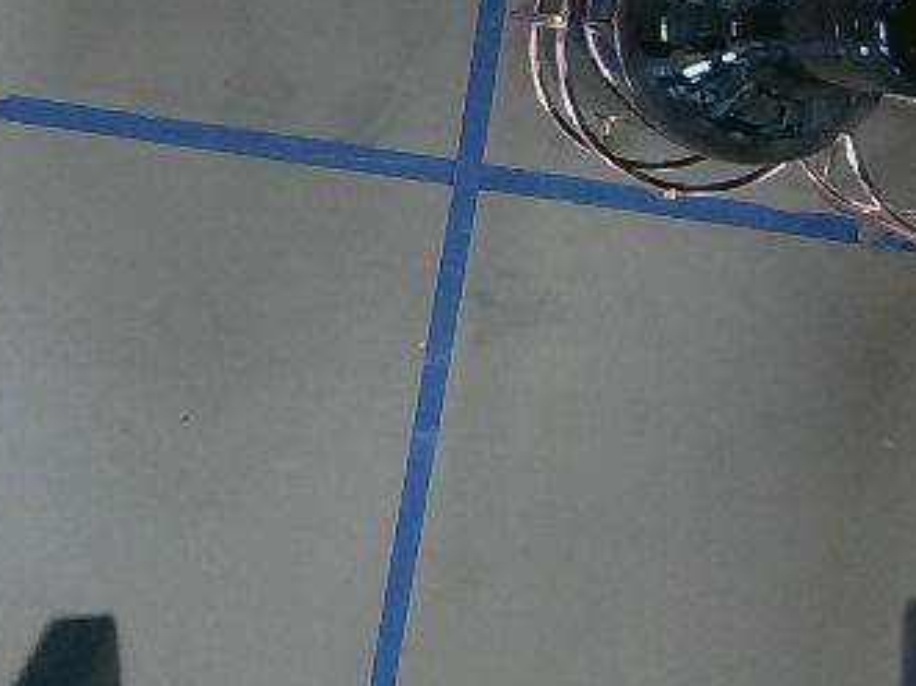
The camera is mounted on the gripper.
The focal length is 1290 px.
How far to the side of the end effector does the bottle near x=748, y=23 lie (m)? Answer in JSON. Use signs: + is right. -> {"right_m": 0.070}
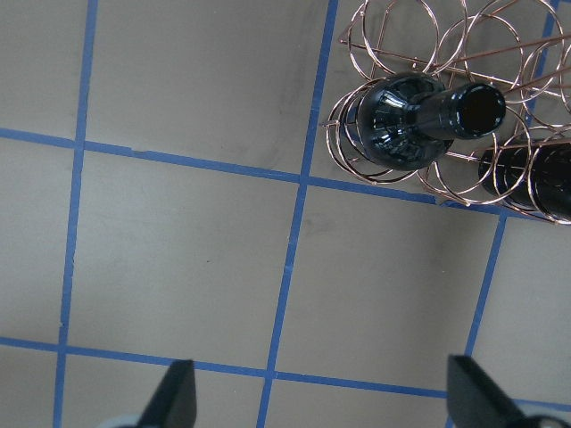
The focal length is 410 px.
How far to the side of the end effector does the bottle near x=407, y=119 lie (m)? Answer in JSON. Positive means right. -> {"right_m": 0.068}
